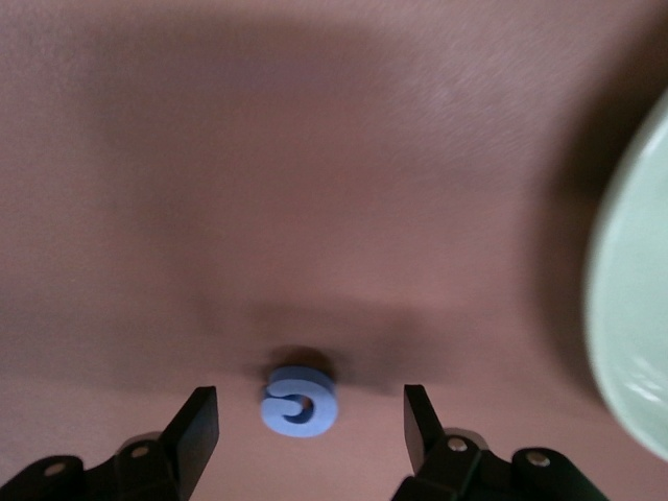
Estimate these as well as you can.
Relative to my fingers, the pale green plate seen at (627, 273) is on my right.
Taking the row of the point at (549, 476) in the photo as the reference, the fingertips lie above it.
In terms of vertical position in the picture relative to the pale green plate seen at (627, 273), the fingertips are further down.
